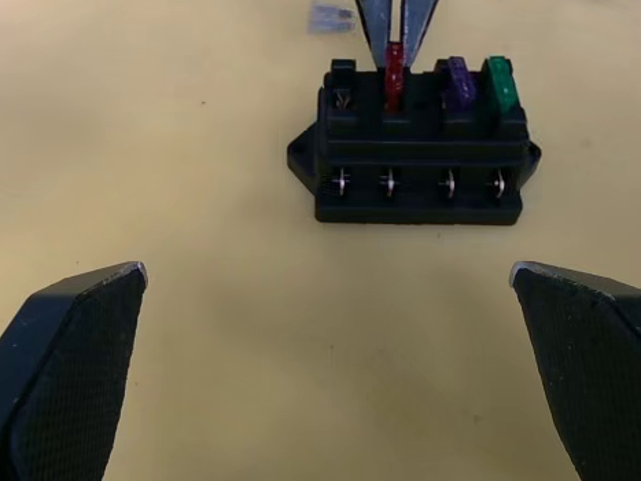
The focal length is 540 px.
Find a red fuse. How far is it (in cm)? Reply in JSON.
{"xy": [395, 50], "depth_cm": 15.6}
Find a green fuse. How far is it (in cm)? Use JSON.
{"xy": [505, 95], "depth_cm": 14.6}
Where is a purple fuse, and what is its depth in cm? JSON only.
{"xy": [460, 95], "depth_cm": 14.9}
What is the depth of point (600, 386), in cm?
7.6
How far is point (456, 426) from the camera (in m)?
0.116
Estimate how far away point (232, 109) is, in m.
0.196
